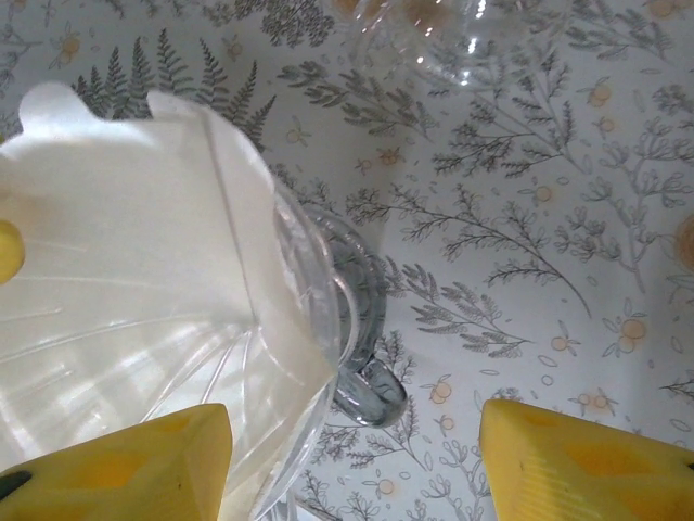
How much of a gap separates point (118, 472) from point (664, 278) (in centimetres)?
28.1

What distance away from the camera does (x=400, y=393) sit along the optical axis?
25.9cm

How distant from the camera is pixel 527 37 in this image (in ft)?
0.849

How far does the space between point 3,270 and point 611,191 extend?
28.4 centimetres

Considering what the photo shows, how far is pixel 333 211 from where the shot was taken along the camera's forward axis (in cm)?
27.1

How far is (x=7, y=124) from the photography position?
1.003ft

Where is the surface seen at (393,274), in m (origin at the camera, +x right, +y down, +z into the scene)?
(0.027, 0.009, 0.264)

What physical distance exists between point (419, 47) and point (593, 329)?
0.203m

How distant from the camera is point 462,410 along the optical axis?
25.5 centimetres

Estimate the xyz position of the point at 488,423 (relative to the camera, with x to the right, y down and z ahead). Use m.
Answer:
(0.030, 0.035, 0.091)

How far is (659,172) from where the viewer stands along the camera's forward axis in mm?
246

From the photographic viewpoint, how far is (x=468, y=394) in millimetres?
255

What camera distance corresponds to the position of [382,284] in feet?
0.868

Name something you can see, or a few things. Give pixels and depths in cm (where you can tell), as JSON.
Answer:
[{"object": "glass dripper", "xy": [315, 293]}, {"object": "table", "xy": [521, 239], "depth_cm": 25.4}]

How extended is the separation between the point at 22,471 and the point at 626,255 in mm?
282
